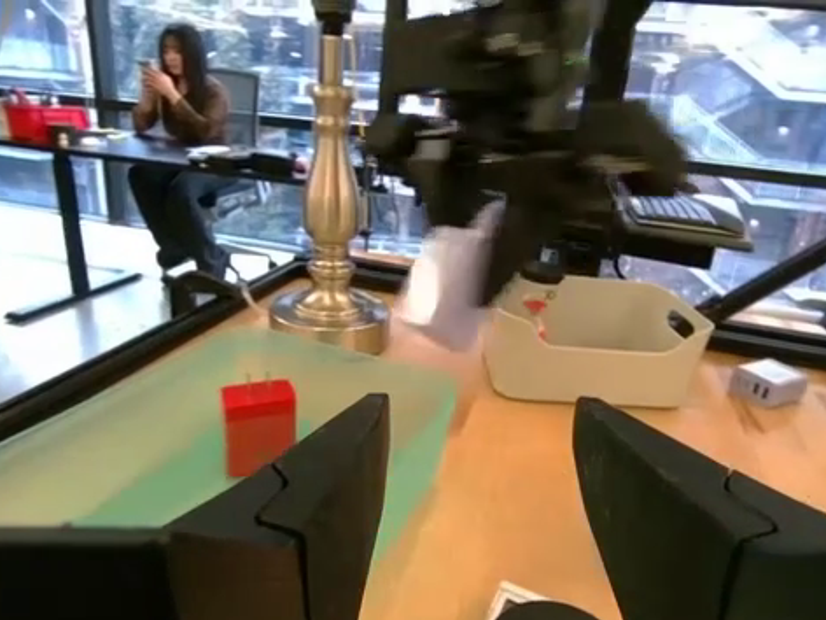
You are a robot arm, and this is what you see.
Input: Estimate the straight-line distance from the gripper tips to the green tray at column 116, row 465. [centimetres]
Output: 34.0
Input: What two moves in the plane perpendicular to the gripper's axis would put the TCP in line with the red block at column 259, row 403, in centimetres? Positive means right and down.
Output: -12.0, 12.1
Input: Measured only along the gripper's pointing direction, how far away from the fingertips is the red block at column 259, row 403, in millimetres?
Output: 231
